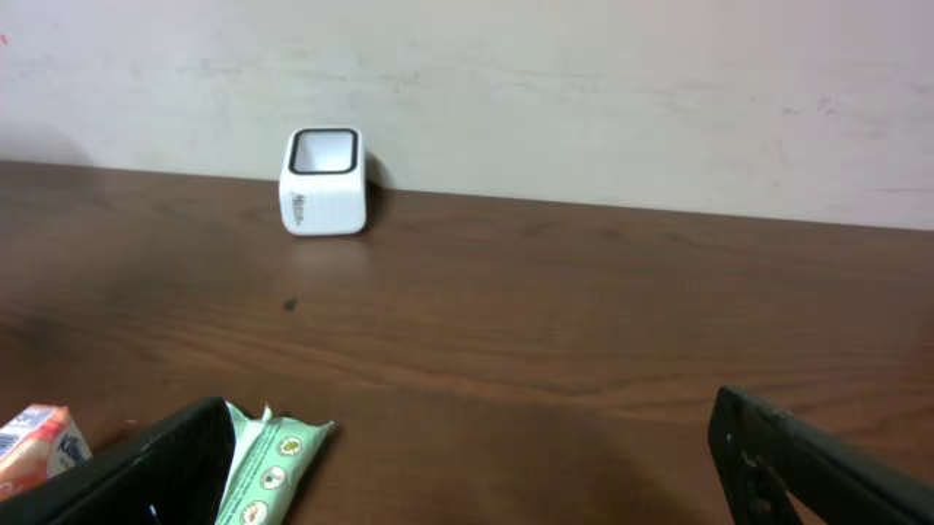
[request] Which way — left or right — should the gripper slide to line up with the white barcode scanner @ <323, 180>?
[reply] left
[request] Holding the green packet @ <278, 442> in place, would the gripper need a rightward shift to come in line with it? True or false?
[reply] false
[request] In this wrist-camera image, is the green packet @ <278, 442> closer to the camera than the white barcode scanner @ <323, 180> or farther from it?
[reply] closer
[request] vertically in the picture, does the white barcode scanner @ <323, 180> go down or up to reach the green packet @ <278, 442>?
[reply] down
